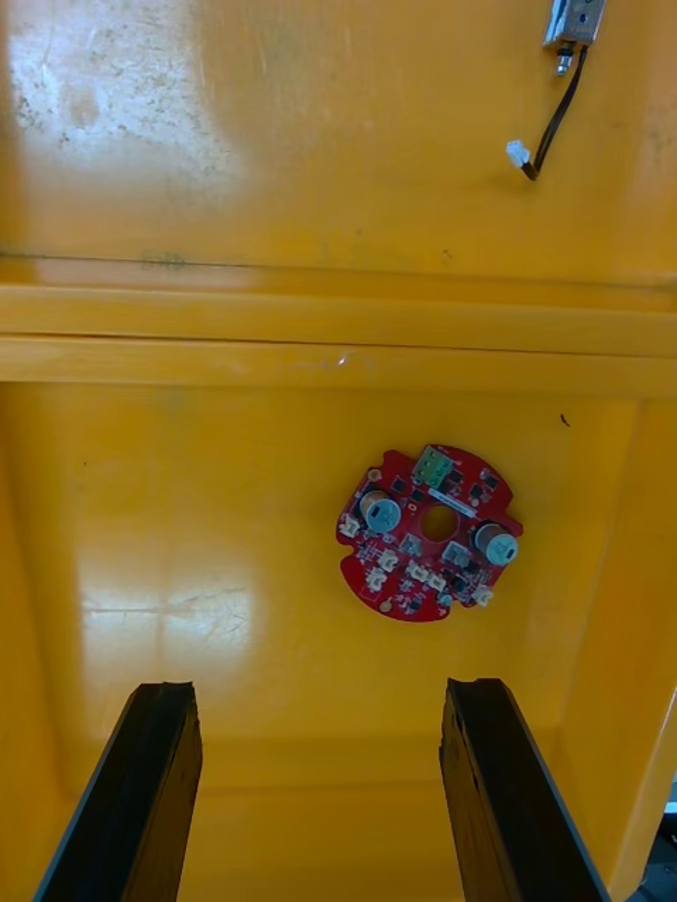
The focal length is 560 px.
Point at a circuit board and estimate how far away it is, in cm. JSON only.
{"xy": [394, 558], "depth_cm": 27.0}
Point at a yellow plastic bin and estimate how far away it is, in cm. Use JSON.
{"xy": [191, 192], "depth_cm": 22.2}
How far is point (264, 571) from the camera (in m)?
0.283
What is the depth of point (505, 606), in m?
0.303
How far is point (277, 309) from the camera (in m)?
0.177
